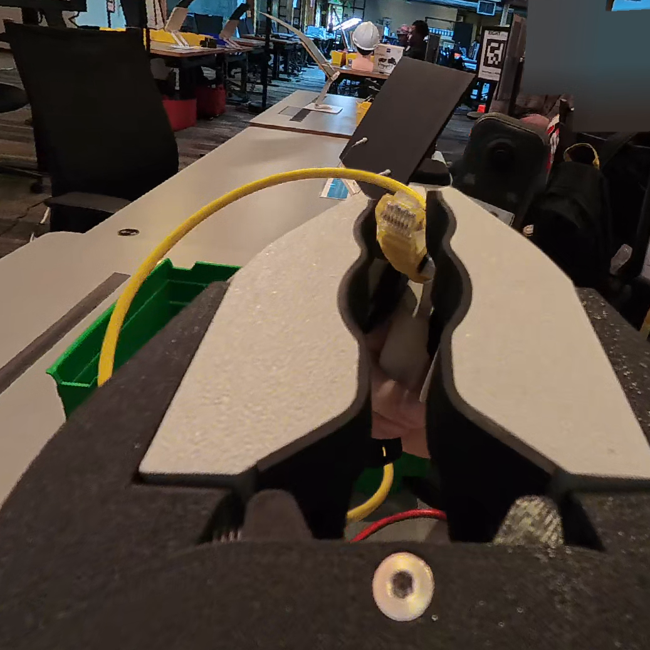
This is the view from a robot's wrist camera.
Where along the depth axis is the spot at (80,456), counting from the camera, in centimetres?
7.5

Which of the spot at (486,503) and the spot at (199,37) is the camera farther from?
spot at (199,37)

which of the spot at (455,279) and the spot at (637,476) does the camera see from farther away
spot at (455,279)

